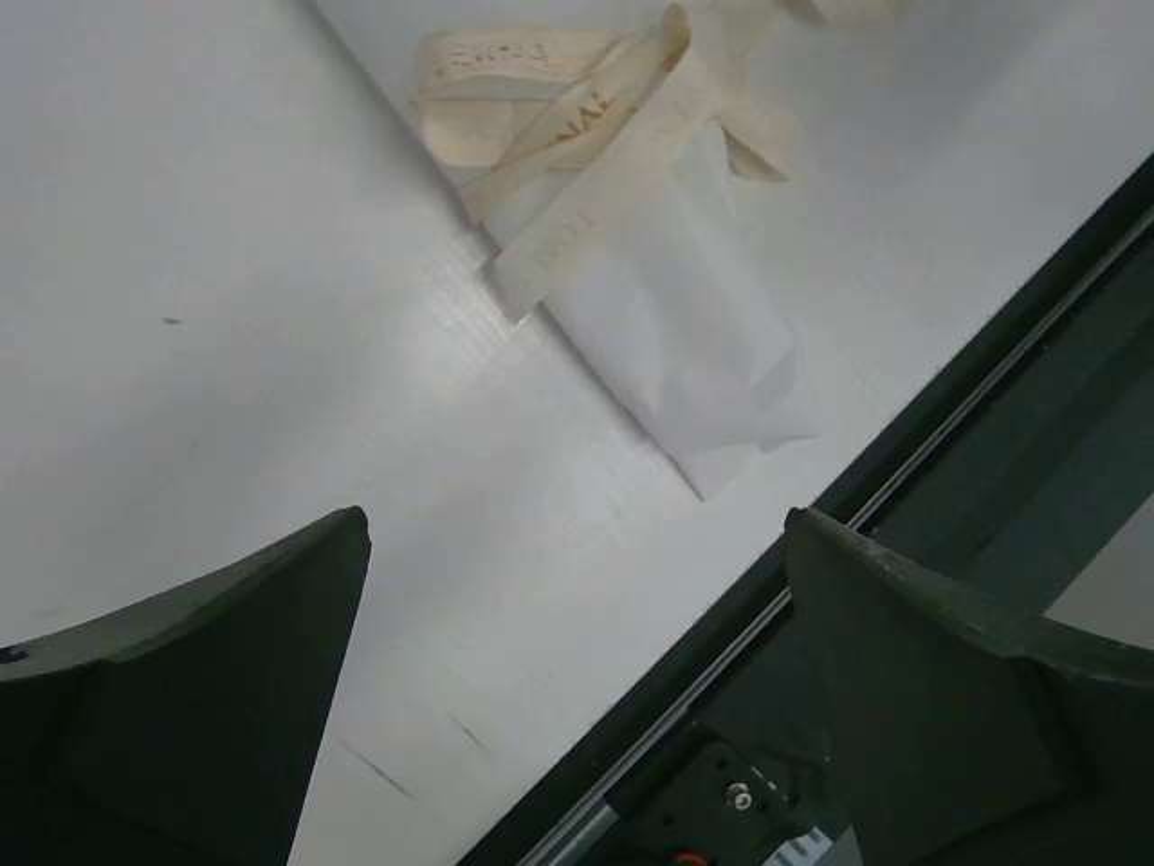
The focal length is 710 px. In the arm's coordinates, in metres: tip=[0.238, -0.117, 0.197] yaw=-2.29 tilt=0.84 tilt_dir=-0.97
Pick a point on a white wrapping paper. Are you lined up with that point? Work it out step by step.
White wrapping paper: pixel (668, 311)
Going straight down, the gripper lands at: (470, 451)
Offset right in the image ≈ 0.081 m
Offset up in the image ≈ 0.061 m
Image right, in the arm's axes = (cos(yaw), sin(yaw)) = (cos(-2.29), sin(-2.29)) = (-0.659, -0.752)
Image up, in the arm's axes = (-sin(yaw), cos(yaw)) = (0.752, -0.659)
Move = offset right · image right + offset up · image up = 0.081 · (-0.659, -0.752) + 0.061 · (0.752, -0.659) = (-0.008, -0.101) m
New position = tip + move = (0.238, -0.117) + (-0.008, -0.101) = (0.230, -0.218) m
Distance to move = √((-0.008)² + (-0.101)²) = 0.101 m
Lined up (within 0.02 m)? 0.101 ≥ 0.02, so no
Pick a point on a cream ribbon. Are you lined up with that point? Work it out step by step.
Cream ribbon: pixel (642, 91)
Going straight down, the gripper lands at: (470, 451)
Offset right in the image ≈ 0.057 m
Offset up in the image ≈ 0.139 m
Image right, in the arm's axes = (cos(yaw), sin(yaw)) = (cos(-2.29), sin(-2.29)) = (-0.659, -0.752)
Image up, in the arm's axes = (-sin(yaw), cos(yaw)) = (0.752, -0.659)
Move = offset right · image right + offset up · image up = 0.057 · (-0.659, -0.752) + 0.139 · (0.752, -0.659) = (0.067, -0.134) m
New position = tip + move = (0.238, -0.117) + (0.067, -0.134) = (0.305, -0.251) m
Distance to move = √(0.067² + (-0.134)²) = 0.150 m
Lined up (within 0.02 m)? 0.150 ≥ 0.02, so no
